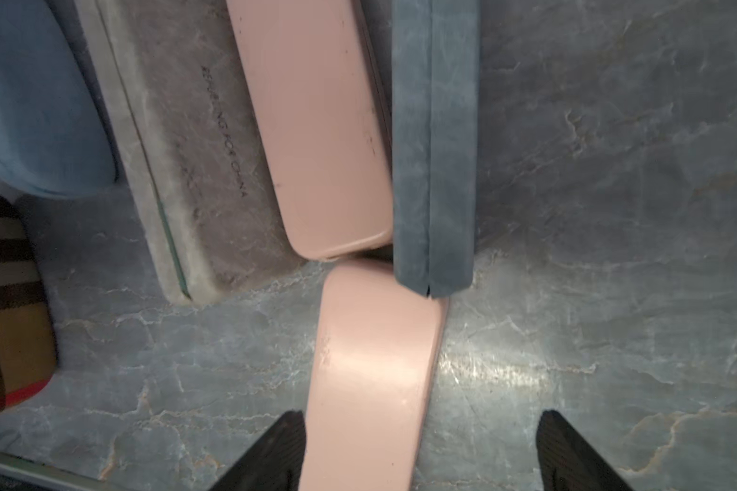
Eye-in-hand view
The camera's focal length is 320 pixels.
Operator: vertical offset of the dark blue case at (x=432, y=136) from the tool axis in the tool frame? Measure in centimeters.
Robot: 7.0 up
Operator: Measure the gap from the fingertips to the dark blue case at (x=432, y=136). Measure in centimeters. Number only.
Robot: 9.6
